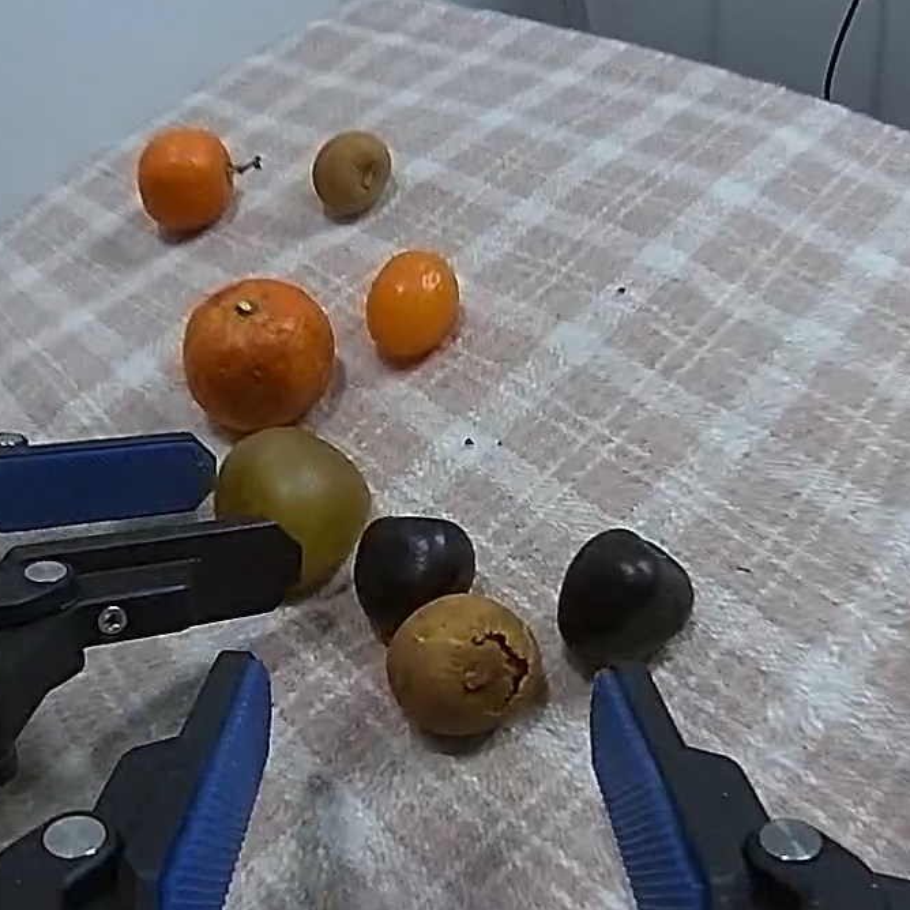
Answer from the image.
The side of the image the green-brown fruit at (297,481) must move toward to reach the cracked brown fruit at (465,665) is the right.
In image terms, the vertical direction the cracked brown fruit at (465,665) must move to reach the green-brown fruit at (297,481) is up.
